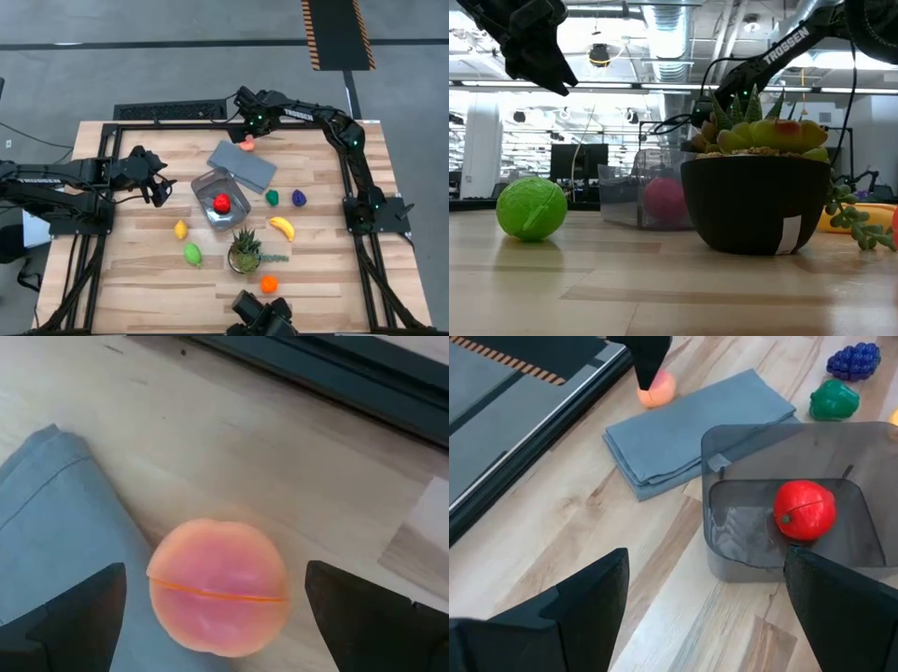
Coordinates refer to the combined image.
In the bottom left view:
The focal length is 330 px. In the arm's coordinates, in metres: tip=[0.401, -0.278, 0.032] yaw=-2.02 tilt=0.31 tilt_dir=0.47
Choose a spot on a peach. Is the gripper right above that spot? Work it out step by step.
Peach: at (217, 599)
Spot straight below the gripper: (219, 568)
Offset right in the image ≈ -0.001 m
Offset up in the image ≈ -0.010 m
Image right, in the arm's axes = (cos(yaw), sin(yaw)) = (cos(-2.02), sin(-2.02)) = (-0.434, -0.901)
Image up, in the arm's axes = (-sin(yaw), cos(yaw)) = (0.901, -0.434)
Move = offset right × image right + offset up × image up = -0.001 × (-0.434, -0.901) + (-0.010) × (0.901, -0.434) = (-0.009, 0.005) m
New position = tip + move = (0.401, -0.278) + (-0.009, 0.005) = (0.392, -0.273) m
Length of the move = √((-0.009)² + 0.005²) = 0.010 m
Lined up (within 0.02 m)? 0.010 < 0.02, so yes
